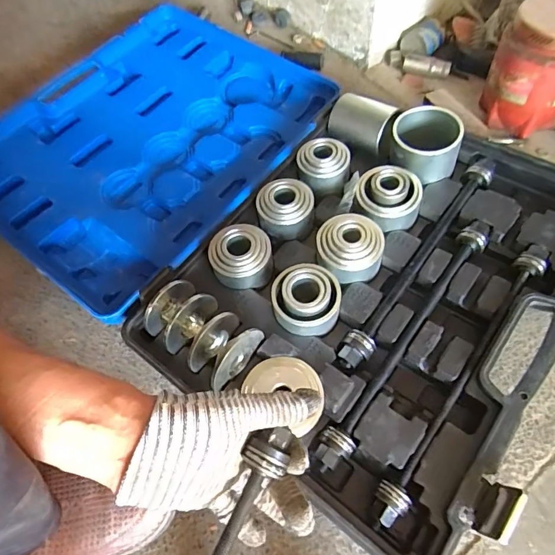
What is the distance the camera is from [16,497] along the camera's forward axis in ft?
0.748

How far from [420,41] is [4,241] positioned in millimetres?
727

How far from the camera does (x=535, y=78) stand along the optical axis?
581mm

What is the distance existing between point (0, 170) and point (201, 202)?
31.7 centimetres

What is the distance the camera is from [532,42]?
56.6cm

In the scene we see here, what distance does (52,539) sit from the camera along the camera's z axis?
390 mm

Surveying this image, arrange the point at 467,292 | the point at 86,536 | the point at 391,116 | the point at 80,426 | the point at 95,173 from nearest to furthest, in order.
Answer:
the point at 80,426
the point at 86,536
the point at 467,292
the point at 391,116
the point at 95,173

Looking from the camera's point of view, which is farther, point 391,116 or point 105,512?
point 391,116

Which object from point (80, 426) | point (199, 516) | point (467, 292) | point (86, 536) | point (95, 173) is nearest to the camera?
point (80, 426)

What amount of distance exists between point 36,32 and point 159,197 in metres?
0.615

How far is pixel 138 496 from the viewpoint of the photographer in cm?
27.9

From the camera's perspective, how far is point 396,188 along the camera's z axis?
20.94 inches

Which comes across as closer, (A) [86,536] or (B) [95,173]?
(A) [86,536]

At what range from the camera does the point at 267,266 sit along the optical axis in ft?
1.774

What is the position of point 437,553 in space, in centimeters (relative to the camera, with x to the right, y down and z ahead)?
(13.6, 23.5, 37.3)

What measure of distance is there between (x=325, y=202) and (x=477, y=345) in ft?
0.864

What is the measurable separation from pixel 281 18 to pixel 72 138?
0.467 meters

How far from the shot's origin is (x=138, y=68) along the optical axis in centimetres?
75.7

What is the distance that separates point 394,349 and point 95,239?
1.388ft

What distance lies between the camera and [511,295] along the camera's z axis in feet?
1.592

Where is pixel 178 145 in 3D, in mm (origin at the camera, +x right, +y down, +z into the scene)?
(-154, -207, 687)

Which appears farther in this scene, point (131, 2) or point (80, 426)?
point (131, 2)

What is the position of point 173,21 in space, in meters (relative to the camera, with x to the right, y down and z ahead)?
(-0.190, -0.464, 0.795)
